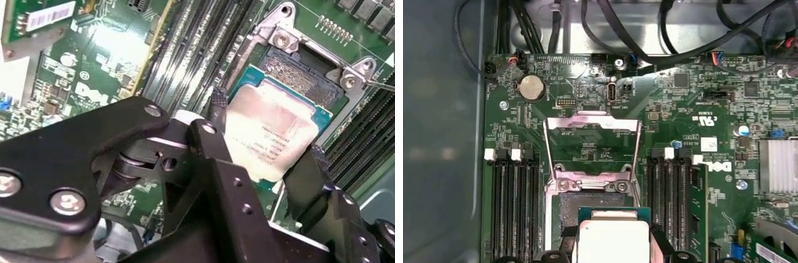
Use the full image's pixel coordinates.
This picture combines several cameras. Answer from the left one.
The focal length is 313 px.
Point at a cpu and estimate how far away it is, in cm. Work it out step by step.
Pixel: (277, 137)
Opposite edges: (227, 106), (302, 152)
Apparent span = √((302 − 227)² + (152 − 106)²) = 88 px
True span ≈ 4.2 cm
Distance from the camera = focal length × true span / apparent span = 313 × 4.2 / 88 = 14.9 cm
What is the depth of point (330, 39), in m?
0.17
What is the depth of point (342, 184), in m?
0.22
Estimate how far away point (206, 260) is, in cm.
6.8
